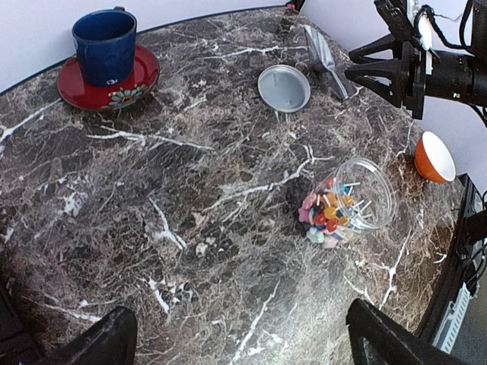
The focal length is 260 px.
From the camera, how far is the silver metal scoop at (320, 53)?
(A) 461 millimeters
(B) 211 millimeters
(A)
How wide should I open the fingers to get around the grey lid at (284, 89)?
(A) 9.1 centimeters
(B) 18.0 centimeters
(A)
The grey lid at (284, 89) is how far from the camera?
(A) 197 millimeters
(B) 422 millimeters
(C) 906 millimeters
(B)
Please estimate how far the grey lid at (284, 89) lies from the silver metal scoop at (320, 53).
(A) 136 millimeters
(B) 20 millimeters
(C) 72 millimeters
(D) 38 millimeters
(A)
